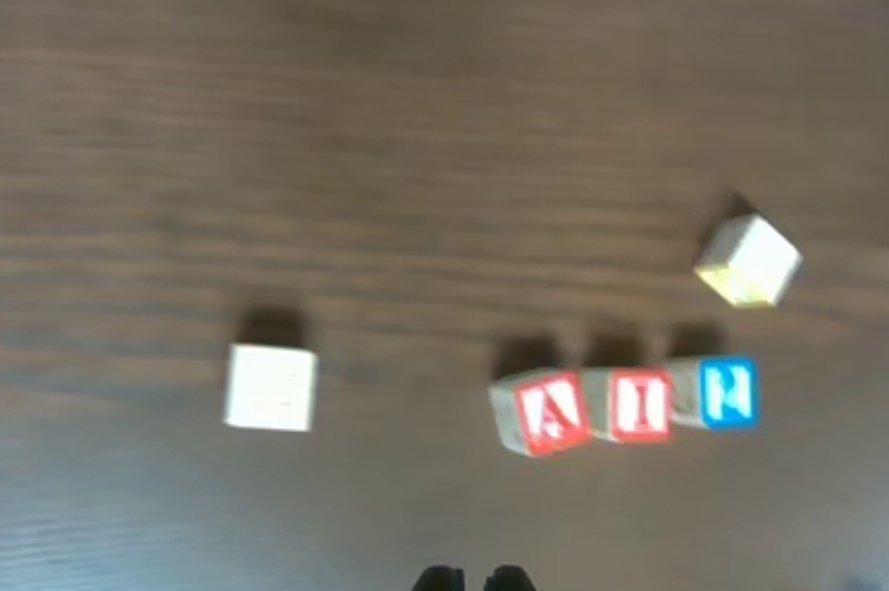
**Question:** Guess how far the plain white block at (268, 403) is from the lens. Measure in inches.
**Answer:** It's roughly 11.5 in from the lens.

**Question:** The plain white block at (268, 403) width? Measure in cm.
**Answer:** Best guess: 3.1 cm.

